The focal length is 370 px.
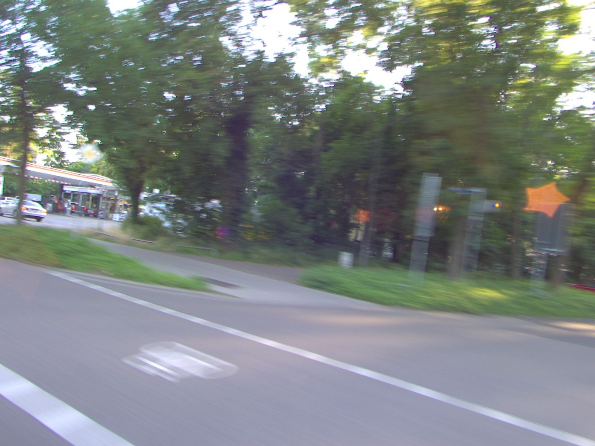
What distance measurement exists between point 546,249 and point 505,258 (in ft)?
46.1

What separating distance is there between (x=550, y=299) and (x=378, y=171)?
10.5 meters

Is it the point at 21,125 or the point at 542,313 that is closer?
the point at 21,125

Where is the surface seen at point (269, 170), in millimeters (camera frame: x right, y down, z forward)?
(-2094, -3754, 27143)

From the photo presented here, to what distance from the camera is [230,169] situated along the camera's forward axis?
17231mm

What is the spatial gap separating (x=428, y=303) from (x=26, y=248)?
1125cm

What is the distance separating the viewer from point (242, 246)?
61.5ft

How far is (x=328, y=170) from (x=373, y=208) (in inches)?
153

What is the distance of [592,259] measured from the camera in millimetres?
28846

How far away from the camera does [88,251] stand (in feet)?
30.2

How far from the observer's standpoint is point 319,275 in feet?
39.9

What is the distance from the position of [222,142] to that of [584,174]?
15270 mm

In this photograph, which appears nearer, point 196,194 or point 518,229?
point 196,194

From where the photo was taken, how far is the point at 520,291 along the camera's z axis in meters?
16.2

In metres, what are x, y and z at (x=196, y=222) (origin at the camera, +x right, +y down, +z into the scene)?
(-5.37, -0.05, 19.11)

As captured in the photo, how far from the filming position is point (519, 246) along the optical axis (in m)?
26.8

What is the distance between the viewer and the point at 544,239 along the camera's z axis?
630 inches

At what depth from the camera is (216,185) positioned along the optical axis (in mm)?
20807

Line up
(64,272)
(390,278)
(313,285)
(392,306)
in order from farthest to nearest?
(390,278), (313,285), (392,306), (64,272)

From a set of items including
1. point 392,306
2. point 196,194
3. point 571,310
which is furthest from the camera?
point 196,194

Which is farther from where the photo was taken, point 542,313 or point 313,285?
point 542,313

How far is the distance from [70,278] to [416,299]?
9.22 metres

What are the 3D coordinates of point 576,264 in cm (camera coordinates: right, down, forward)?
(2182, 313, 2994)
